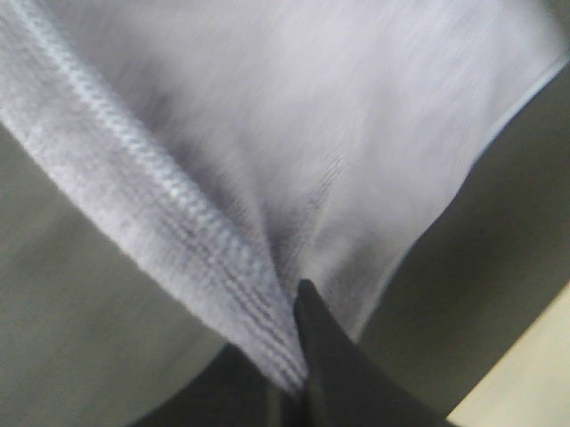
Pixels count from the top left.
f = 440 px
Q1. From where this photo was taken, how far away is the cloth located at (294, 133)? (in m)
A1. The z-distance from the camera to the cloth located at (294, 133) is 0.265m.

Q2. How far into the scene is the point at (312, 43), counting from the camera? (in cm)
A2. The estimated depth of the point at (312, 43) from the camera is 26.9cm.

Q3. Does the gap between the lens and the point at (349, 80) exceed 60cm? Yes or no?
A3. No.

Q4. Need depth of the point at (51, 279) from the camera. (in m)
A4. From where the picture was taken, the point at (51, 279) is about 0.261m away.

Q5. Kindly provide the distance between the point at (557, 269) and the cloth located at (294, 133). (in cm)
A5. The estimated distance from the cloth located at (294, 133) to the point at (557, 269) is 17.4cm.

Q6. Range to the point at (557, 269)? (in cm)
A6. Looking through the camera, the point at (557, 269) is about 26.4cm away.

